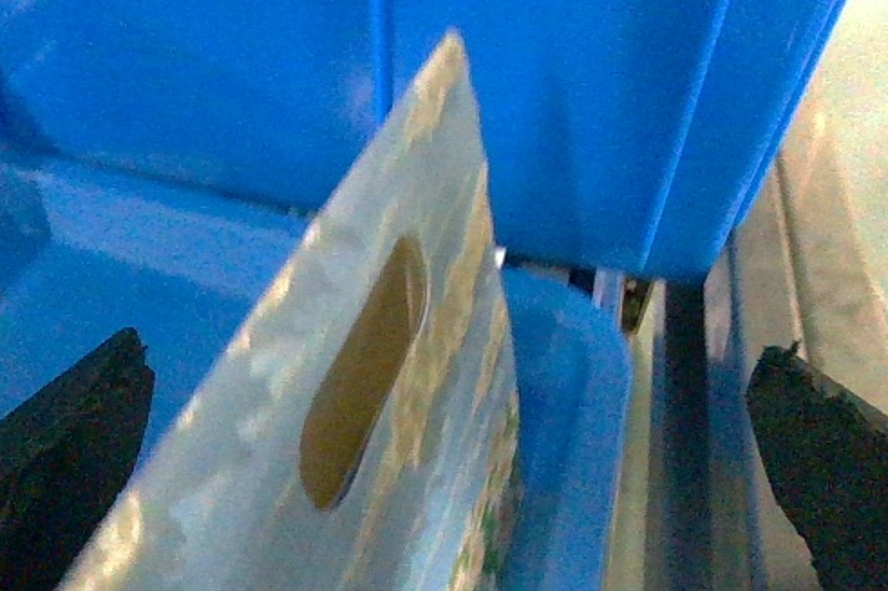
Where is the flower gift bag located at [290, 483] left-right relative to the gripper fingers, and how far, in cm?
left by 1.9 cm
